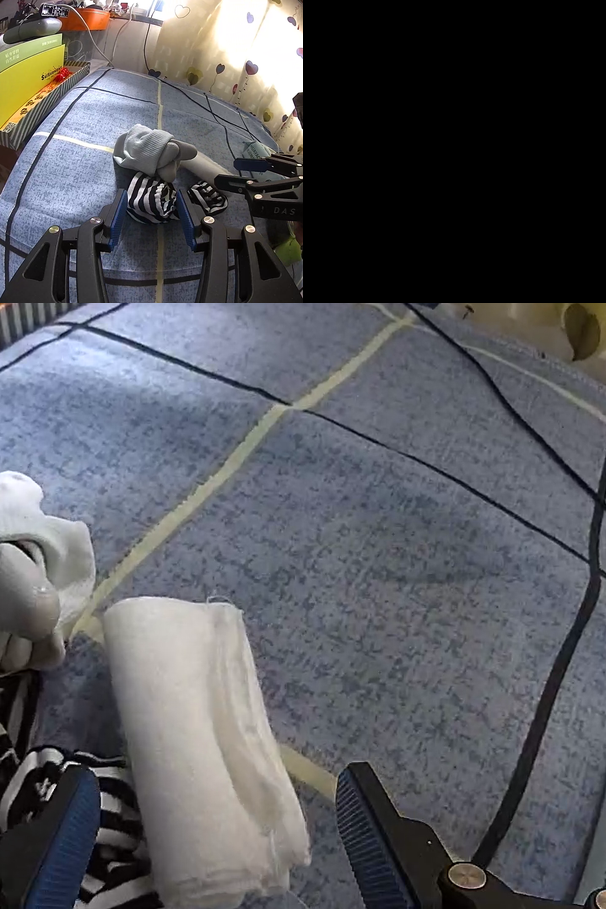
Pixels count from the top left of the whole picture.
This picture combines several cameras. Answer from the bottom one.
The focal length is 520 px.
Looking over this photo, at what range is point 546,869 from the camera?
6.10 inches

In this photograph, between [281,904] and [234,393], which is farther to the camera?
[234,393]

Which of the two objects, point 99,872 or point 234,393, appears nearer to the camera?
point 99,872

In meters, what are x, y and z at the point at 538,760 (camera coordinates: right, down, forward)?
(0.091, 0.056, 0.177)

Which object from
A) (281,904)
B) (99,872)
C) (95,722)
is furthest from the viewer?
(95,722)

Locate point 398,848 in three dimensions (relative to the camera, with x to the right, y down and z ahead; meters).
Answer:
(0.019, 0.044, 0.087)

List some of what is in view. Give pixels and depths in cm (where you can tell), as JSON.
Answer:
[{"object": "black cable", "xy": [510, 406]}, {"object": "folded white cloth", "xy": [209, 749], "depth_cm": 13.4}]

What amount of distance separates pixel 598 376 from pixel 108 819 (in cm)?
44.7

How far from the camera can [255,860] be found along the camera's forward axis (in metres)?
0.117

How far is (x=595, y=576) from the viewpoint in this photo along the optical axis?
0.744ft

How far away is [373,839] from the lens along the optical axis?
9.3cm

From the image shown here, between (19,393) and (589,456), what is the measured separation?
1.129ft

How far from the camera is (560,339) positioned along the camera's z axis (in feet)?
1.168

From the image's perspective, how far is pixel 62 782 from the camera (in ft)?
0.318

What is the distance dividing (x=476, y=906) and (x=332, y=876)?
0.293 feet

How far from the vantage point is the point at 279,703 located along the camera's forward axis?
176 millimetres

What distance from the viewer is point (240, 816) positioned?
12.4 cm

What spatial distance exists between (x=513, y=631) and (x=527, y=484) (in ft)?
0.327
